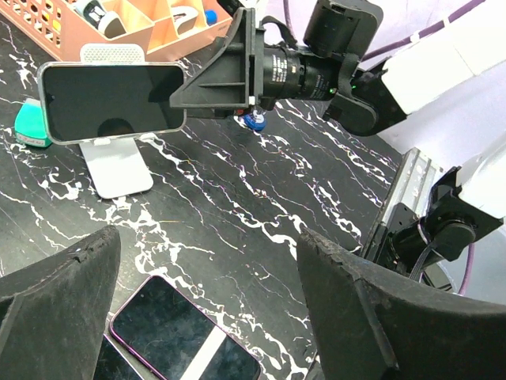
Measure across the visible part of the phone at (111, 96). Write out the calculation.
Physical size: about 7.2 cm
Edges: (110, 65), (113, 137)
Size in the image = sqrt((113 - 110)^2 + (137 - 65)^2) = 72 px
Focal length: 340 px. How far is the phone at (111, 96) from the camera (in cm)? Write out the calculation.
Distance = focal length * physical size / size in the image = 340 * 7.2 / 72 = 34.0 cm
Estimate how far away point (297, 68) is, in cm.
38.1
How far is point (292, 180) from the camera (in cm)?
51.4
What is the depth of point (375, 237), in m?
0.509
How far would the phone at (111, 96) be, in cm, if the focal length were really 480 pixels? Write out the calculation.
Distance = focal length * physical size / size in the image = 480 * 7.2 / 72 = 48.0 cm
